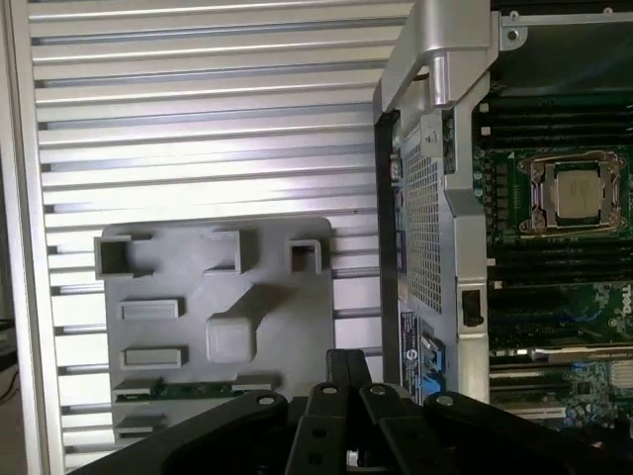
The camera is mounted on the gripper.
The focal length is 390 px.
(1) What distance separates the point at (192, 94) from the camera?
a. 19.7 centimeters
b. 71.6 centimeters
c. 37.6 centimeters
d. 10.4 centimeters
Solution: c
(2) please estimate depth for the point at (310, 341)
a. 81.7 centimeters
b. 178.1 centimeters
c. 37.5 centimeters
Solution: c
(3) Can you measure the point at (433, 320) to the point at (310, 341)?
a. 1.6 centimeters
b. 7.3 centimeters
c. 15.6 centimeters
d. 3.4 centimeters
Solution: c
(4) The point at (192, 94) to the point at (590, 124), how far?
a. 37.5 centimeters
b. 18.9 centimeters
c. 26.6 centimeters
Solution: a
(5) What's the camera's distance to the point at (472, 316)?
a. 32.1 centimeters
b. 13.6 centimeters
c. 8.9 centimeters
d. 20.9 centimeters
Solution: d
(6) camera to the point at (71, 400) distance pls
a. 194.6 centimeters
b. 65.7 centimeters
c. 113.1 centimeters
d. 38.2 centimeters
Solution: d
(7) Is the point at (590, 124) further back in the scene than the point at (433, 320)?
a. Yes
b. No
Solution: a
